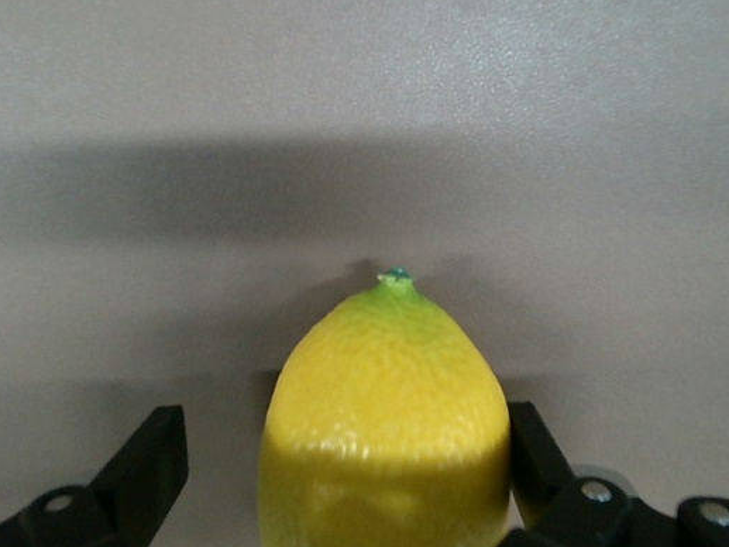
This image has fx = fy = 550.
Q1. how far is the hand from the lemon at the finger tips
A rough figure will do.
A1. 55 mm

